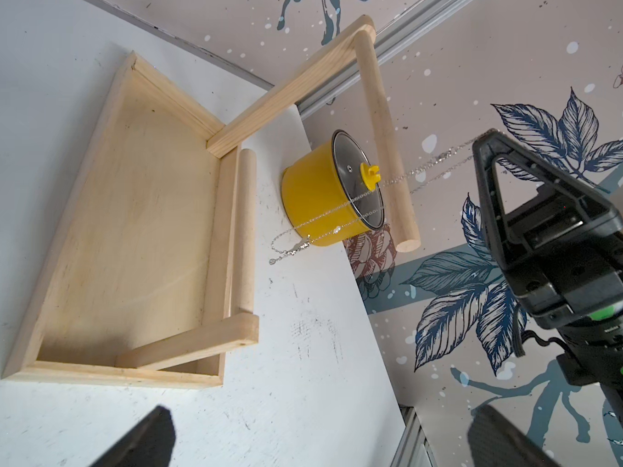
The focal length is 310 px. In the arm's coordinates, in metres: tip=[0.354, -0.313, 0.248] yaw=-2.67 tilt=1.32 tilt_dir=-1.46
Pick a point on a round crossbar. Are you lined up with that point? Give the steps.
Round crossbar: at (388, 132)
Spot straight below the gripper: (33, 463)
Gap right in the picture ≈ 0.059 m
Gap up in the picture ≈ 0.195 m
Picture right, in the arm's axes = (cos(yaw), sin(yaw)) = (cos(-2.67), sin(-2.67)) = (-0.891, -0.454)
Picture up, in the arm's axes = (-sin(yaw), cos(yaw)) = (0.454, -0.891)
Move = gap right × picture right + gap up × picture up = 0.059 × (-0.891, -0.454) + 0.195 × (0.454, -0.891) = (0.036, -0.201) m
Target = tip + move = (0.354, -0.313) + (0.036, -0.201) = (0.390, -0.514) m
Length of the move = √(0.036² + (-0.201)²) = 0.204 m
Lined up (within 0.02 m)? 0.204 ≥ 0.02, so no
